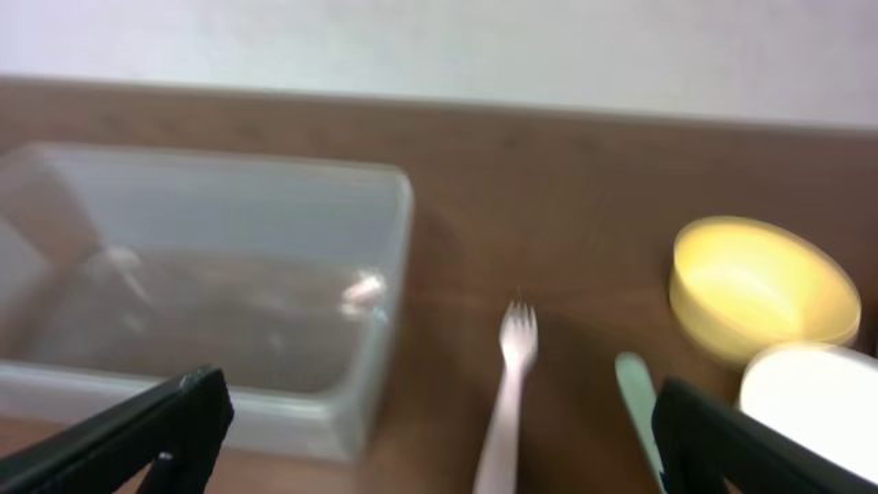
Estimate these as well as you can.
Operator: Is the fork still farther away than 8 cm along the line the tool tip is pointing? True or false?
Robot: true
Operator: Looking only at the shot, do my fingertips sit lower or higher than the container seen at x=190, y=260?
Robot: lower
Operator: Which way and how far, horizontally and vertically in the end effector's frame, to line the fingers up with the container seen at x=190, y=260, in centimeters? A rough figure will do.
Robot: left by 22, down by 10
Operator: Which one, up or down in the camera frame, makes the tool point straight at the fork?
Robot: down
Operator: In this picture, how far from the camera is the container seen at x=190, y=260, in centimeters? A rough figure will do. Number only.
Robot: 39
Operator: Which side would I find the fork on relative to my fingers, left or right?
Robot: right
